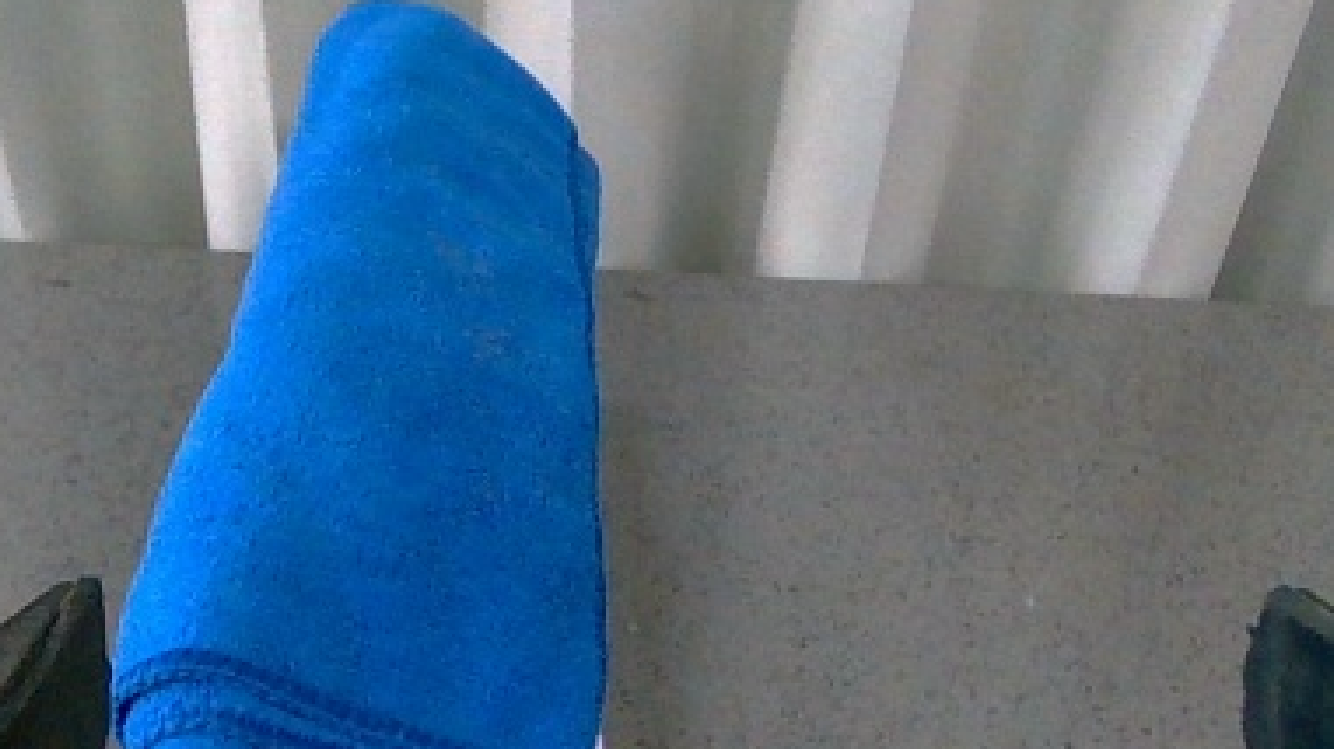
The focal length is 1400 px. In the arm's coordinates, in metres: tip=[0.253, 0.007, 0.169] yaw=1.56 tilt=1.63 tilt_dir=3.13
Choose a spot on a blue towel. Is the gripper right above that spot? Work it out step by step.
Blue towel: at (355, 673)
Spot straight below the gripper: below the image
Gap right in the image ≈ -0.041 m
Gap up in the image ≈ 0.137 m
Image right, in the arm's axes = (cos(yaw), sin(yaw)) = (cos(1.56), sin(1.56)) = (0.011, 1.000)
Image up, in the arm's axes = (-sin(yaw), cos(yaw)) = (-1.000, 0.011)
Move = gap right × image right + gap up × image up = -0.041 × (0.011, 1.000) + 0.137 × (-1.000, 0.011) = (-0.137, -0.039) m
Goal = tip + move = (0.253, 0.007) + (-0.137, -0.039) = (0.116, -0.032) m
Length of the move = √((-0.137)² + (-0.039)²) = 0.142 m
Lined up (within 0.02 m)? 0.142 ≥ 0.02, so no
